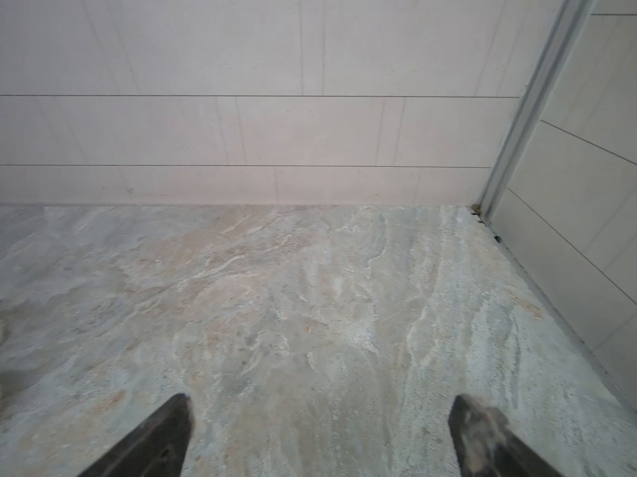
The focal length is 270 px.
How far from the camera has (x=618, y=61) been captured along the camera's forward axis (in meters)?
0.374

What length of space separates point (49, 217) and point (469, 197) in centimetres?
88.9

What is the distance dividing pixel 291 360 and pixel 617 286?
0.428m

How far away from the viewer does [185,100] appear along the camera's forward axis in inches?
20.07

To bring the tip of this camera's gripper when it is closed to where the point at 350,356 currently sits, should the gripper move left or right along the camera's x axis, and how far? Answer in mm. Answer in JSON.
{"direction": "right", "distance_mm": 41}

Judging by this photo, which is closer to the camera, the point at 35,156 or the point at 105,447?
the point at 105,447

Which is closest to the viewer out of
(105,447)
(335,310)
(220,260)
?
(105,447)

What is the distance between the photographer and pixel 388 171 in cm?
58.1

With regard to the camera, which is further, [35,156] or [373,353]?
[35,156]

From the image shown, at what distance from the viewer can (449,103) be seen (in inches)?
20.05

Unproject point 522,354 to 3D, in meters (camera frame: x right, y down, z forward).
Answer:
(0.250, 0.134, 0.323)

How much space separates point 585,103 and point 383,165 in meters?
0.306

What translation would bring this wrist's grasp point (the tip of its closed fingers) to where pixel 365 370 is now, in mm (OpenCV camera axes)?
(56, 89, 216)

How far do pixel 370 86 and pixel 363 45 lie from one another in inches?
2.29

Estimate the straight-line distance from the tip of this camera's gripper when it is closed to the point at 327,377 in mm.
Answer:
230

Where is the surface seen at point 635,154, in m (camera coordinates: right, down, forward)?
(0.391, -0.096, 0.345)

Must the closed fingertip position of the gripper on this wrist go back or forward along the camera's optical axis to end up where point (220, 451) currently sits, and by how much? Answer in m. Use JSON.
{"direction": "forward", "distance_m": 0.153}

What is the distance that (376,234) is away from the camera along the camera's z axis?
509 mm

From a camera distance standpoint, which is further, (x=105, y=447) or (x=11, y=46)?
(x=11, y=46)

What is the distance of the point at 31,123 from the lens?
526 millimetres

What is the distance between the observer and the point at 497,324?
35.7 cm

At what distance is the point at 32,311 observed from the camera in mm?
369

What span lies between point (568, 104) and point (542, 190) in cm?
12.4

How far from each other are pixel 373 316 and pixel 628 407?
31.1 centimetres

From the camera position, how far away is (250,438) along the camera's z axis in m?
0.253

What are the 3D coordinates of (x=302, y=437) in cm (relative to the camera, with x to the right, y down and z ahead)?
(-1.6, 18.4, 25.4)

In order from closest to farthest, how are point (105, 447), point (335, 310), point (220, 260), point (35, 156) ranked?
point (105, 447) → point (335, 310) → point (220, 260) → point (35, 156)
